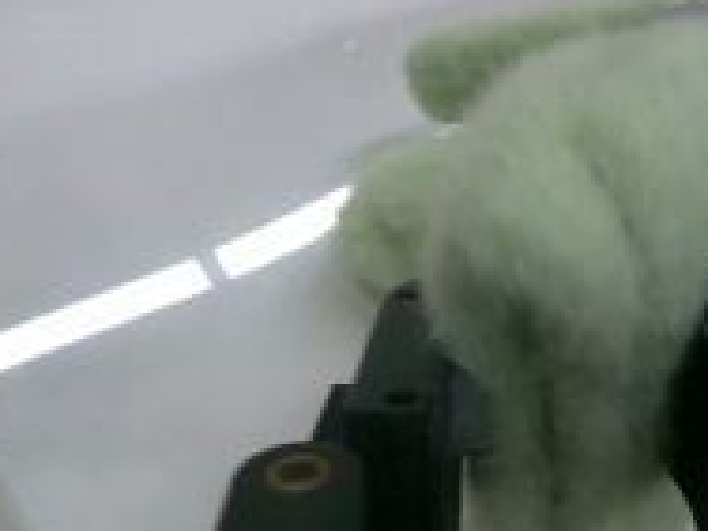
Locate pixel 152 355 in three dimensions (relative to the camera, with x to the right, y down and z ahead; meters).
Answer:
(-0.036, 0.017, 0.160)

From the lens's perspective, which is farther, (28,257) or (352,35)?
(352,35)

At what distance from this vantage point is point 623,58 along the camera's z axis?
86mm

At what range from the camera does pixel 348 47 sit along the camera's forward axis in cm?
18.4

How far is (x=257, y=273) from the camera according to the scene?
168 millimetres

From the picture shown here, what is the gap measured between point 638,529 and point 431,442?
1.83 inches

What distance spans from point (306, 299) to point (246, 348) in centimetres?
1.5

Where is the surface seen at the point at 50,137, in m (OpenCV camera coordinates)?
(-0.056, -0.024, 0.168)

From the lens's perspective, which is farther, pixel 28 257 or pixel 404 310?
pixel 28 257

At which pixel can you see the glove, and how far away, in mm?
[596,295], 77 mm

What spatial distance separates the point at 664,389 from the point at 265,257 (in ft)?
0.323

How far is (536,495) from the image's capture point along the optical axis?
101mm

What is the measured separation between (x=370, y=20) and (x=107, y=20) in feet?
0.176

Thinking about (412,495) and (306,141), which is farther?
(306,141)

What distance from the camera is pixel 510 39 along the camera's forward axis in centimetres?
13.5

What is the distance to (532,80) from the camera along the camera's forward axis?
8.6 centimetres

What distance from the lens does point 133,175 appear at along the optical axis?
16.9 centimetres

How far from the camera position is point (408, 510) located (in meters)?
0.074
